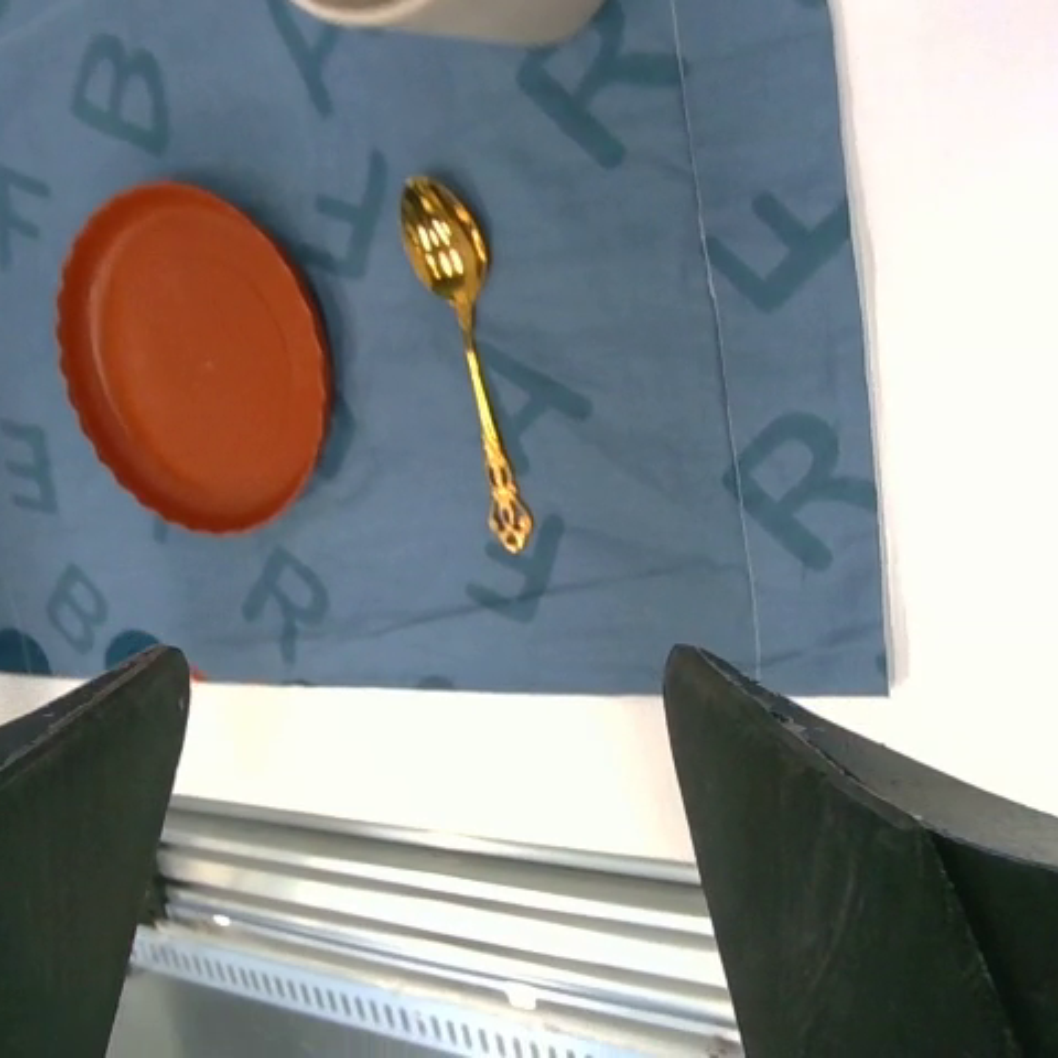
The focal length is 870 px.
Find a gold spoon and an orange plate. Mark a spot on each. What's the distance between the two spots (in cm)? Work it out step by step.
Gold spoon: pixel (448, 252), depth ≈ 35.4 cm
Orange plate: pixel (197, 375), depth ≈ 45.0 cm
Difference in the image plane ≈ 13.5 cm
Depth difference = 45.0 - 35.4 = 9.6 cm
Total distance = sqrt(difference in the image plane^2 + depth difference^2) = sqrt(13.5^2 + 9.6^2) = 16.6 cm
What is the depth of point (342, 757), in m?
0.494
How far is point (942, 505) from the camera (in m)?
0.314
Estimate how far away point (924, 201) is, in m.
0.288
